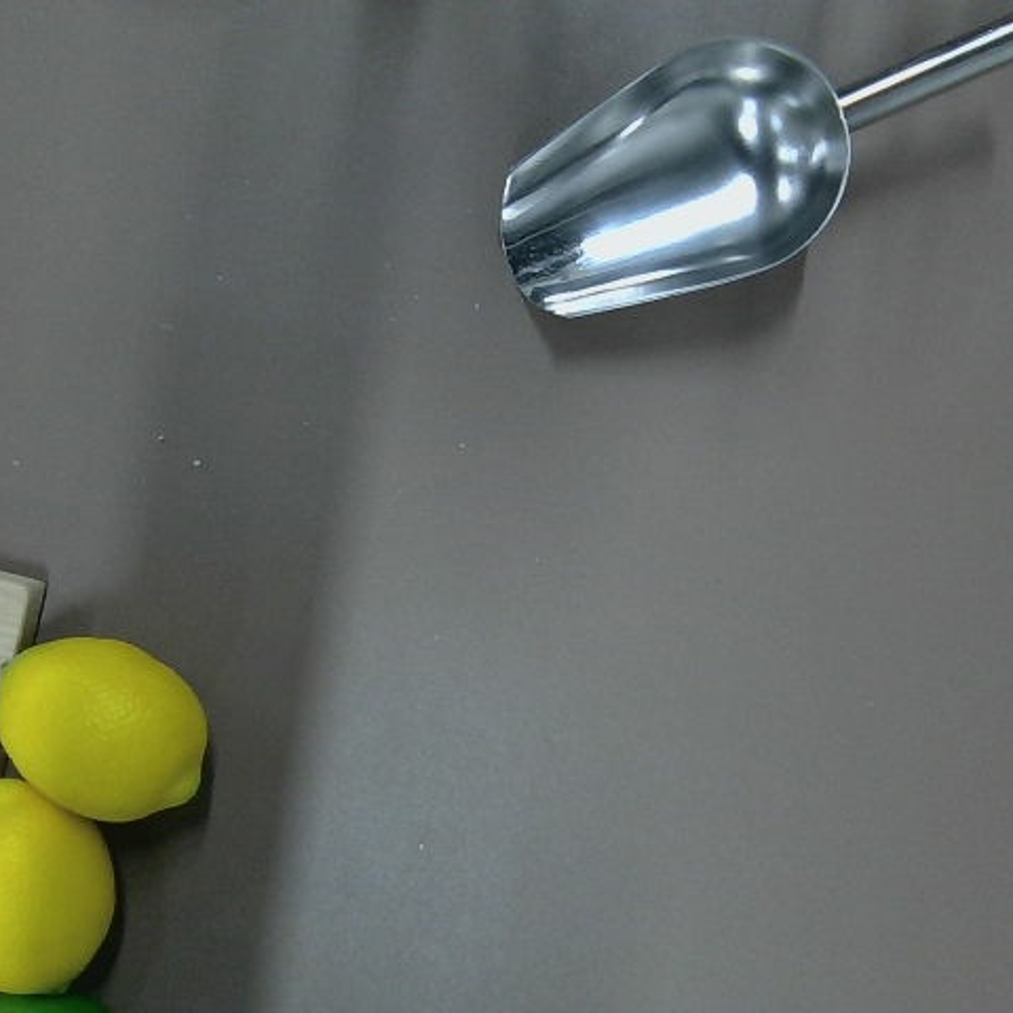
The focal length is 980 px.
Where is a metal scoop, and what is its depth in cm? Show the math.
Pixel: (703, 174)
Edges: (735, 41), (826, 222)
Size in the image = sqrt((826 - 735)**2 + (222 - 41)**2) = 203 px
Real size ~ 8.4 cm
Distance from the camera = focal length * real size / size in the image = 980 * 8.4 / 203 = 40.6 cm
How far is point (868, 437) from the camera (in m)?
0.445
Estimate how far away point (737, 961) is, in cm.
44.3
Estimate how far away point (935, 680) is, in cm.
44.6
